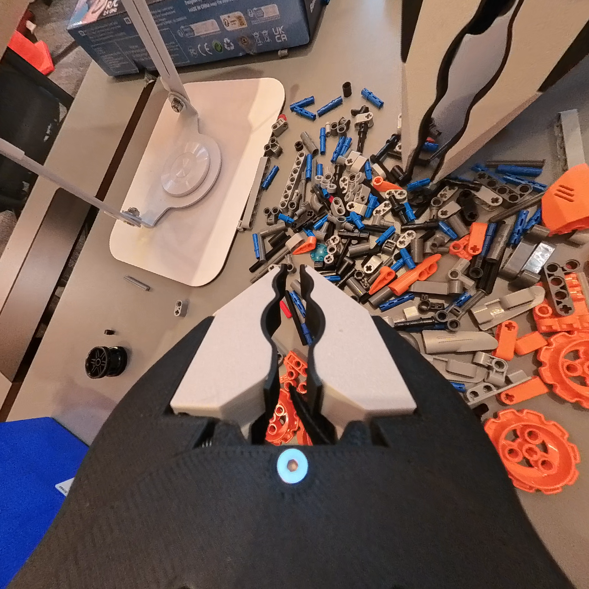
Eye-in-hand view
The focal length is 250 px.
which one closer to camera, the spot at pixel (193, 91) or the black wheel seen at (103, 361)? Answer: the black wheel seen at (103, 361)
I wonder if the small grey connector seen at (180, 308) is further away from the camera than the blue box seen at (191, 35). Answer: no
What's the depth to the spot at pixel (105, 238)? Answer: approximately 298 mm
Calculate the distance from the blue box seen at (191, 35) to the black wheel seen at (103, 361). Answer: approximately 354 mm
dist the spot at pixel (28, 125) to the small grey connector seen at (180, 308)? Answer: approximately 1242 mm
